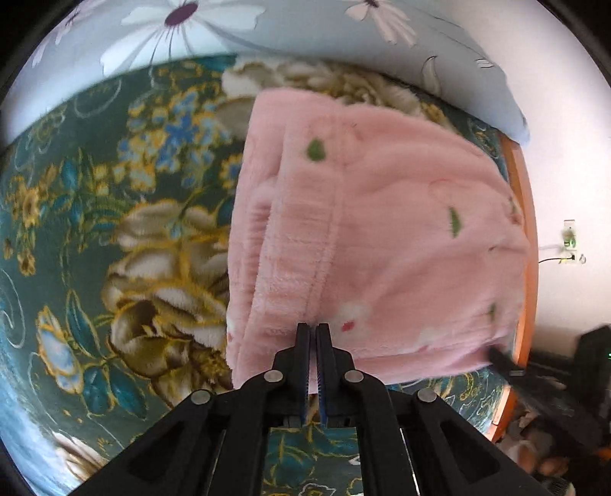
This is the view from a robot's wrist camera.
Out of the spot at pixel 306,262 and the spot at pixel 144,410, which one is the farther away?
[a] the spot at pixel 144,410
[b] the spot at pixel 306,262
-> [a]
Is the spot at pixel 411,302 nearer the camera than the spot at pixel 225,107, or is it the reverse?
[a] the spot at pixel 225,107
[b] the spot at pixel 411,302
-> [b]
Report the point-to-point distance between the spot at pixel 404,405 and the spot at pixel 144,410.
[a] 237 mm
[b] 424 mm
-> [a]
depth from camera for the spot at pixel 222,308
[a] 189 mm
[b] 271 mm
-> [a]
Now find how far the spot at pixel 222,308 is from the spot at pixel 411,302.
[a] 106 mm
[b] 211 mm
[c] 149 mm
[d] 296 mm
-> [c]
Which object has the greater depth, the spot at pixel 404,405 or the spot at pixel 232,121?
[a] the spot at pixel 404,405
[b] the spot at pixel 232,121
-> [b]
